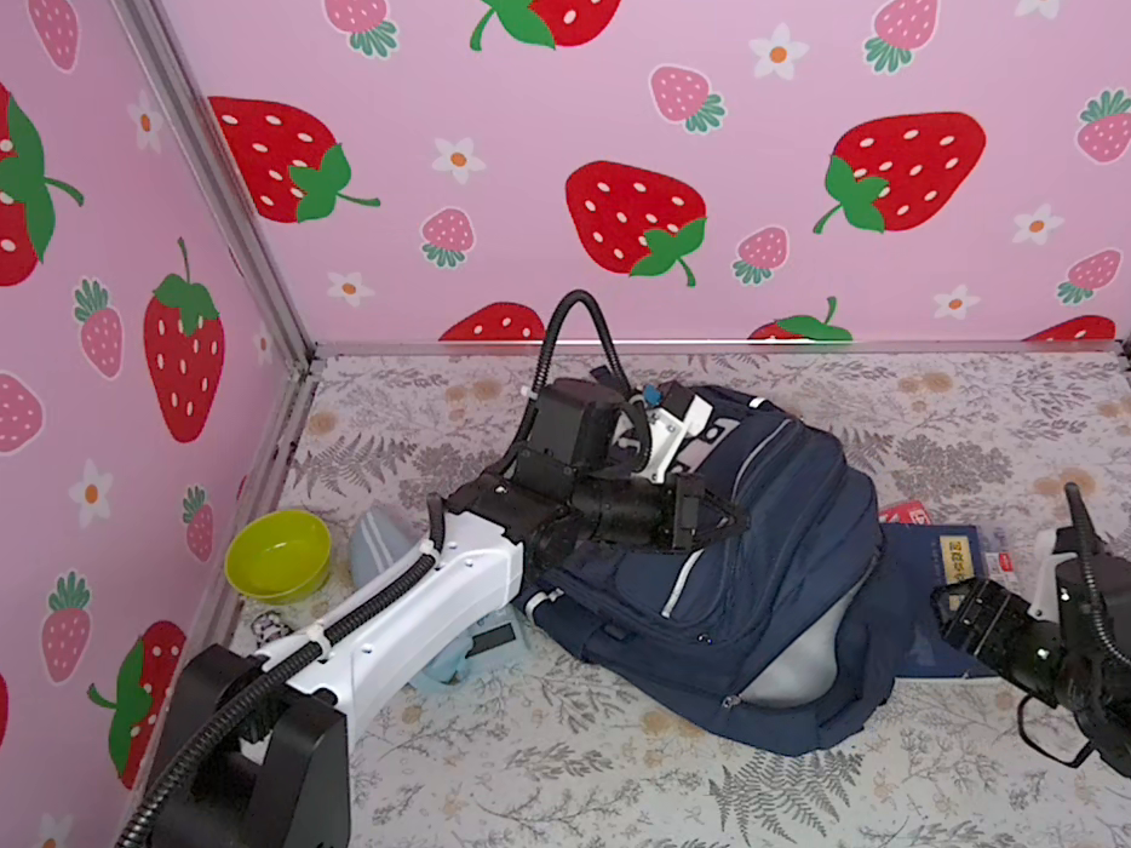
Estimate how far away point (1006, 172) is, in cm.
107.9
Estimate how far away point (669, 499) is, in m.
0.721
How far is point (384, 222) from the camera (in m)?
1.123
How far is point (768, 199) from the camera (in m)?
1.111
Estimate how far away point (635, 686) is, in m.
0.892
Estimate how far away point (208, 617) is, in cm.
103.3
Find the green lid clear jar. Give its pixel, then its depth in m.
(279, 565), 1.009 m
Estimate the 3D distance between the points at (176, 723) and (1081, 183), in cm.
108.9
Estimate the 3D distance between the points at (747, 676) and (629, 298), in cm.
59.4
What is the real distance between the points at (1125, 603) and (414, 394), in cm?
89.8
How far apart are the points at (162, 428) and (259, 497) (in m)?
0.199
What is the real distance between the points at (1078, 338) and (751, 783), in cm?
81.9
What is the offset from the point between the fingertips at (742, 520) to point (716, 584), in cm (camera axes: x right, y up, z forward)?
-2.5, -5.7, -0.9
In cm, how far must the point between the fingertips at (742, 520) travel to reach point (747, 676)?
14.4
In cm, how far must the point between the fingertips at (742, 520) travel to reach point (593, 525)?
15.4
